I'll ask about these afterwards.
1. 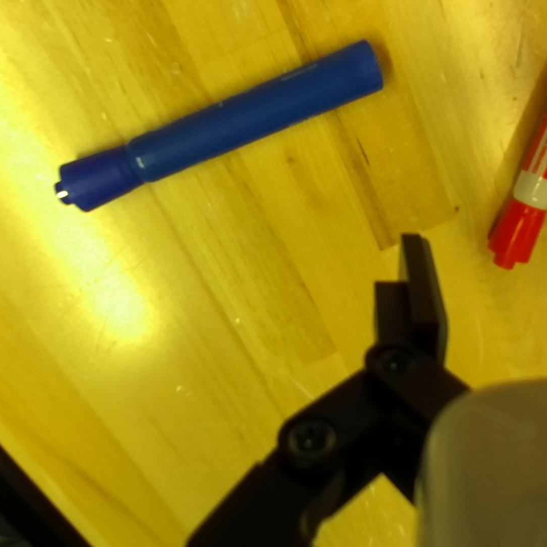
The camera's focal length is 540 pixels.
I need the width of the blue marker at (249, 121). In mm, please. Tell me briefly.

Looks like 16 mm.

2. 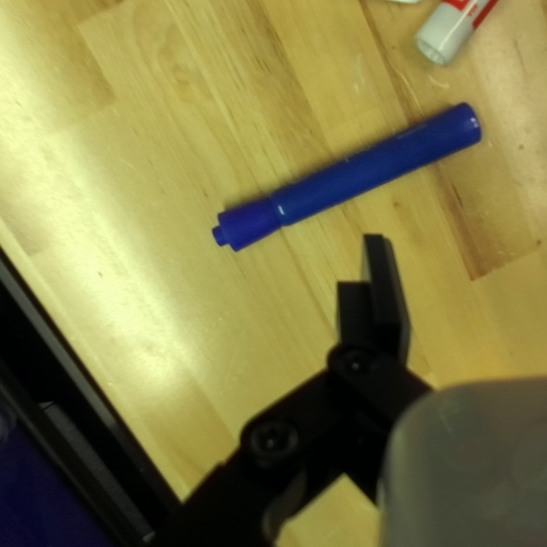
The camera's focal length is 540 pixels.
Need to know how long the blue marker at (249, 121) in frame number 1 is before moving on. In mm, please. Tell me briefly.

around 119 mm

